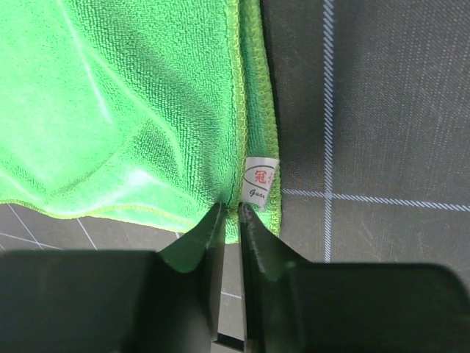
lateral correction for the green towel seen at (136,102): left
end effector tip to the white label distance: 3 centimetres
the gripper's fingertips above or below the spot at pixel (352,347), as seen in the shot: above
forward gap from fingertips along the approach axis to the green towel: 4 centimetres
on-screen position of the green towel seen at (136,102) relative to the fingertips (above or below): above
